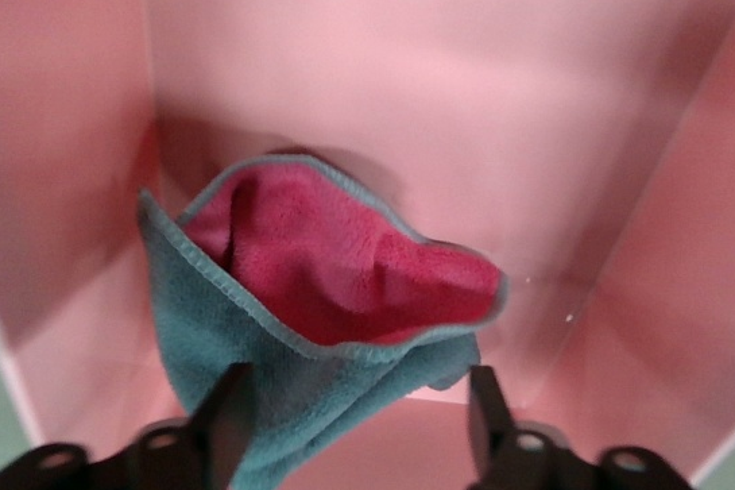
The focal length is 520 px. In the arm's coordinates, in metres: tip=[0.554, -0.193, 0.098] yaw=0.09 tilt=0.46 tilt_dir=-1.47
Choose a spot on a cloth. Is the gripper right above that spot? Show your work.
Cloth: pixel (328, 265)
Spot straight below the gripper: (366, 357)
Error right in the picture ≈ -0.020 m
Error up in the picture ≈ -0.010 m (measured in the arm's xy plane; from this camera angle, the point appears above the landing spot)
Picture right, in the arm's axes = (cos(yaw), sin(yaw)) = (cos(0.09), sin(0.09)) = (0.996, 0.090)
Picture up, in the arm's axes = (-sin(yaw), cos(yaw)) = (-0.090, 0.996)
Move = error right × picture right + error up × picture up = -0.020 × (0.996, 0.090) + (-0.010) × (-0.090, 0.996) = (-0.019, -0.012) m
Target = tip + move = (0.554, -0.193) + (-0.019, -0.012) = (0.535, -0.205) m
Length of the move = √((-0.019)² + (-0.012)²) = 0.022 m
Lined up (within 0.02 m)? 0.022 ≥ 0.02, so no
